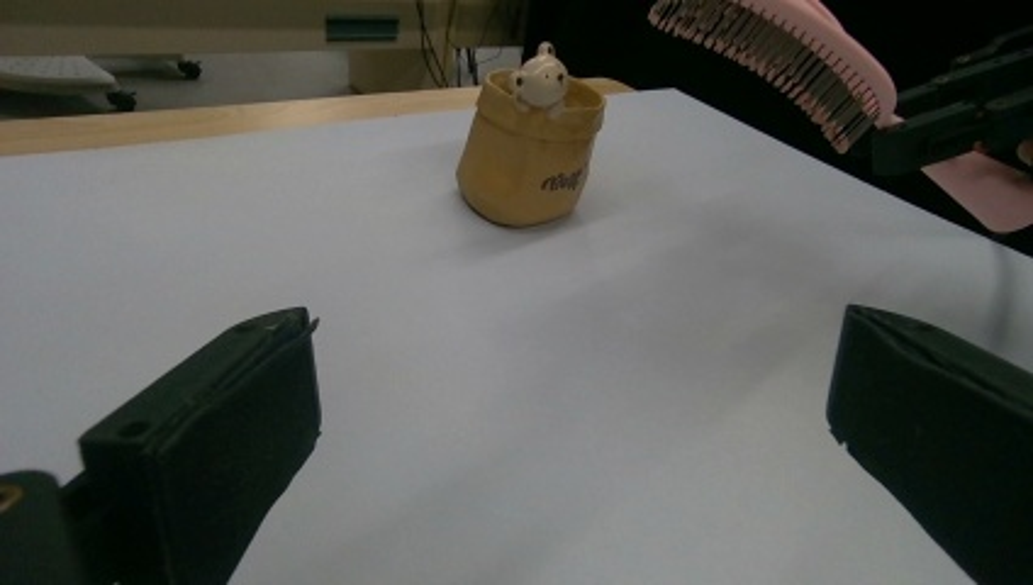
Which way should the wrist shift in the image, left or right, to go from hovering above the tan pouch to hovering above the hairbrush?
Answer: right
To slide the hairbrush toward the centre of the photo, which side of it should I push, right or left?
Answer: right
